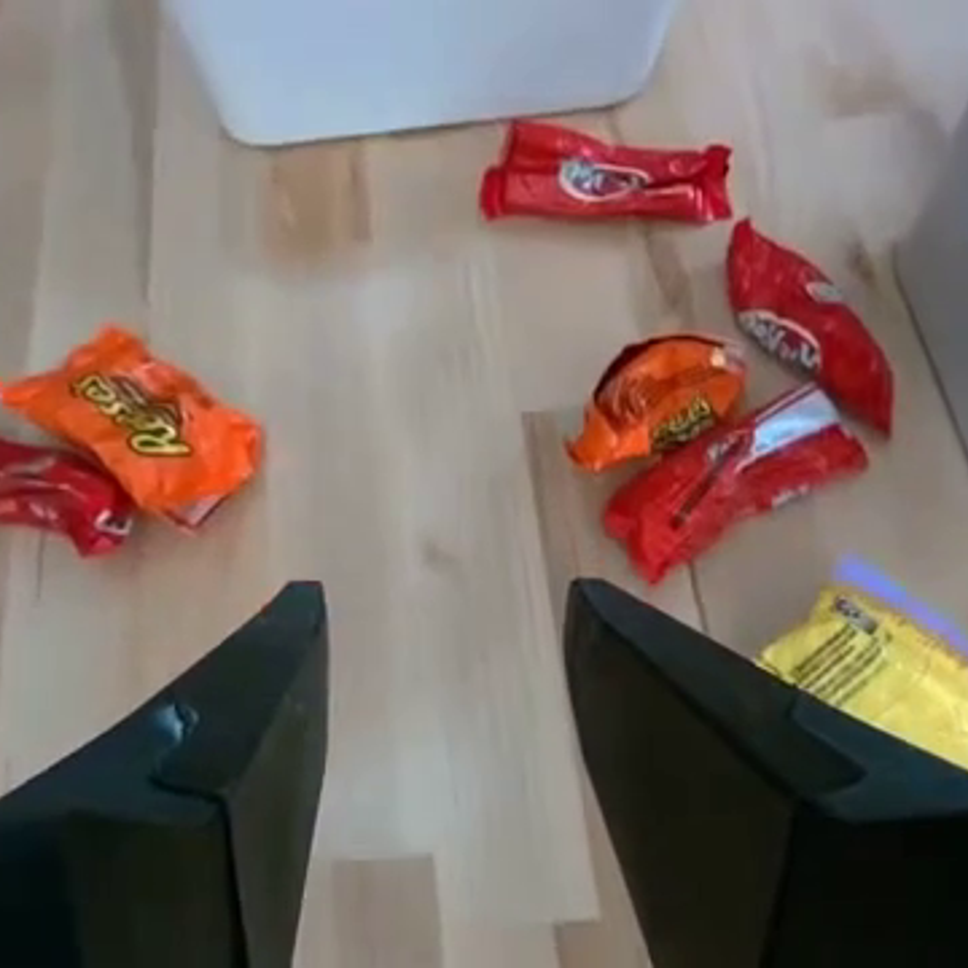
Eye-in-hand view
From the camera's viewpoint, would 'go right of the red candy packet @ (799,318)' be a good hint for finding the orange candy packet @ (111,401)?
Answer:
no
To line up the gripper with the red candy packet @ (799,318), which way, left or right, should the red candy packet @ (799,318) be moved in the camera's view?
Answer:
left
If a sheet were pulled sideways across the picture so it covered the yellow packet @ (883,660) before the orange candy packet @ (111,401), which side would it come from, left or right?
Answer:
right
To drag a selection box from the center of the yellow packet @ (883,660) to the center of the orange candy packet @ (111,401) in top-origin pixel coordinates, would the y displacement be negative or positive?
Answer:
negative
